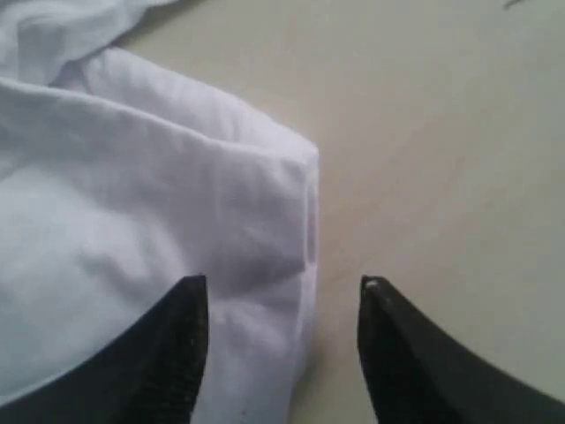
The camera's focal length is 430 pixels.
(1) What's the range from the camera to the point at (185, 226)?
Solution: Its depth is about 13.6 centimeters.
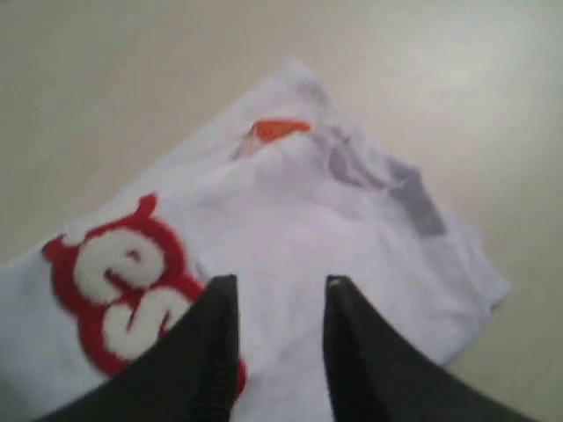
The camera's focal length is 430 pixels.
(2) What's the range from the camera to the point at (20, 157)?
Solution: Its depth is about 29.3 centimeters.
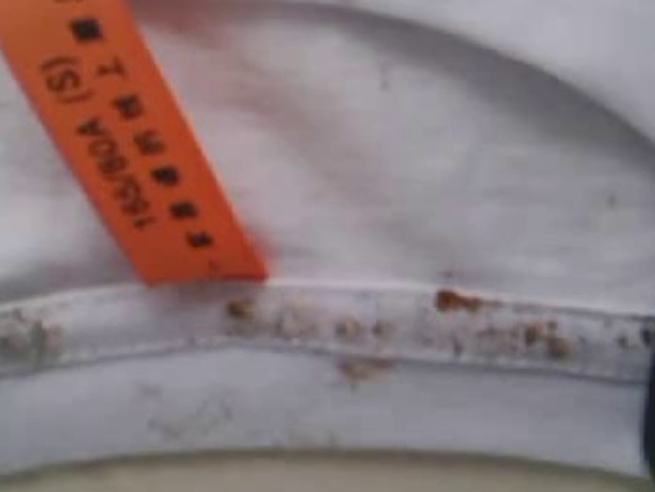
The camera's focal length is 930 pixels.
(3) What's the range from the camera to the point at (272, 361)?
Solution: Its depth is about 12.0 centimeters.
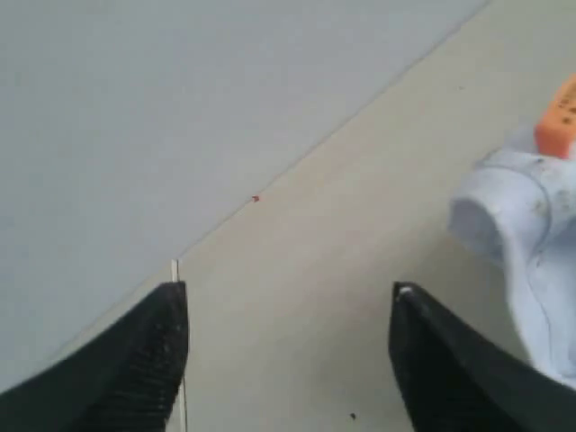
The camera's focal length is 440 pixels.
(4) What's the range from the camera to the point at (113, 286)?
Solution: Its depth is about 43.3 centimeters.
